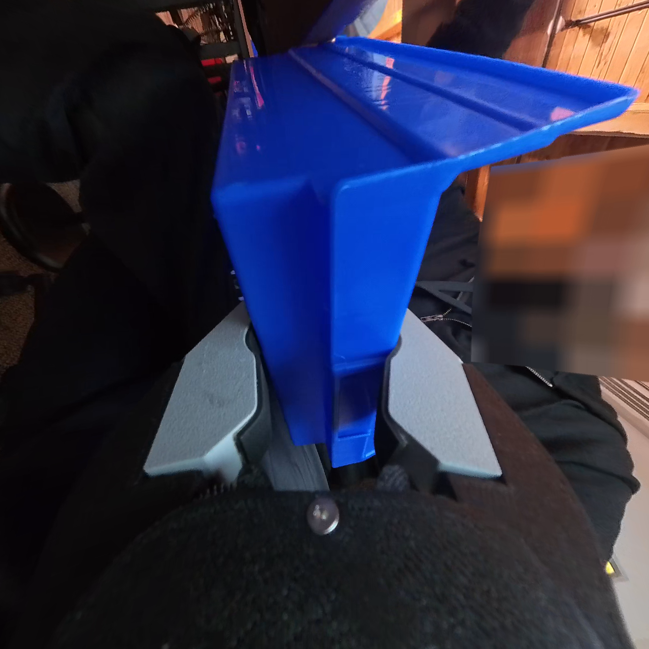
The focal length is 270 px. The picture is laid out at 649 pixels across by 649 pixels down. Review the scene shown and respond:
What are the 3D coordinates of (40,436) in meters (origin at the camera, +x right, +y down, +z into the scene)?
(-0.184, 0.073, 0.176)

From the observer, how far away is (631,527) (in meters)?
1.857

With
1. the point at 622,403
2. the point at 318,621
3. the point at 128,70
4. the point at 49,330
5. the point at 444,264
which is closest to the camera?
the point at 318,621

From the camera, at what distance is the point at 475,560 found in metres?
0.044

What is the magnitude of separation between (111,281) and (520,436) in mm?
280

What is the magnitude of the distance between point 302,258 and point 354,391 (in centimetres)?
6.3

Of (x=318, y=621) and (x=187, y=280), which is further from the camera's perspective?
(x=187, y=280)

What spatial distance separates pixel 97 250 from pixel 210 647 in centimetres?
28.5

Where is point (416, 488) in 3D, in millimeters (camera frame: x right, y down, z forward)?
(23, 41, 68)

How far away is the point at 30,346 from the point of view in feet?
0.668

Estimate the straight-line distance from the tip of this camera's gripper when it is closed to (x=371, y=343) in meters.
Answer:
0.066

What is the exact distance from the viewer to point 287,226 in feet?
0.213

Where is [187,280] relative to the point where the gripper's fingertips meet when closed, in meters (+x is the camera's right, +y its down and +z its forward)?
(-0.109, -0.020, 0.064)

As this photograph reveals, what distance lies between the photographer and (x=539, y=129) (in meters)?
0.057

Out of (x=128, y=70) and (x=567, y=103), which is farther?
(x=128, y=70)

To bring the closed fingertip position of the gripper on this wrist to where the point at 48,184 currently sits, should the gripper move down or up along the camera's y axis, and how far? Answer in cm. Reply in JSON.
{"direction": "up", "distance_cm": 37.4}

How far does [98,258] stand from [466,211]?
51.0 cm

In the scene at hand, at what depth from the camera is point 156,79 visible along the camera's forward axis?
0.198 meters

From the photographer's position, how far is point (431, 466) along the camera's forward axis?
2.45 inches

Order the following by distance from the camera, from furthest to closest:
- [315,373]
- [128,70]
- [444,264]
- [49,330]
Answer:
1. [444,264]
2. [49,330]
3. [128,70]
4. [315,373]

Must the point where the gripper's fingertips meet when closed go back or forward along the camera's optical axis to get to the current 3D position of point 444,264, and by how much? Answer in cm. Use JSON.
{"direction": "forward", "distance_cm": 25.4}

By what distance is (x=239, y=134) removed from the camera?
0.260 feet

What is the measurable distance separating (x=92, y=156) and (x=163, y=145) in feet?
0.185

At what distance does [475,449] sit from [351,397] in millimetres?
56

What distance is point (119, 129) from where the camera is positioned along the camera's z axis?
187 mm

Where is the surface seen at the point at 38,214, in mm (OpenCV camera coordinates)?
(-713, -273, 678)
